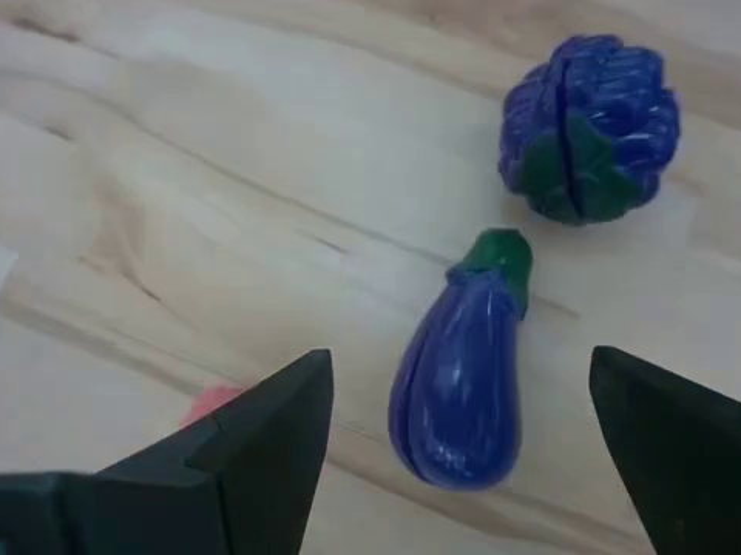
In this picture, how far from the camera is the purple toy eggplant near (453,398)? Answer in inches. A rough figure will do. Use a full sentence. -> The scene depth at the purple toy eggplant near (453,398) is 5in.
